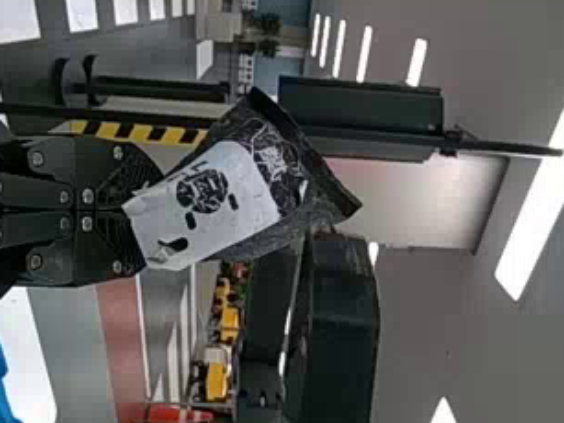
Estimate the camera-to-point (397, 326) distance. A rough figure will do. roughly 13ft
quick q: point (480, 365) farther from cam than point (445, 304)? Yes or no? no
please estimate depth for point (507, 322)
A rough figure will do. roughly 8ft
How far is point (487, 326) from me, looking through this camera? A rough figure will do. roughly 8ft
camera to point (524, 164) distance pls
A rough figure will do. roughly 8ft
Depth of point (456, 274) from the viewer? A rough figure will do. roughly 10ft
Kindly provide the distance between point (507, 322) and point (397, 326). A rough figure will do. roughly 6ft
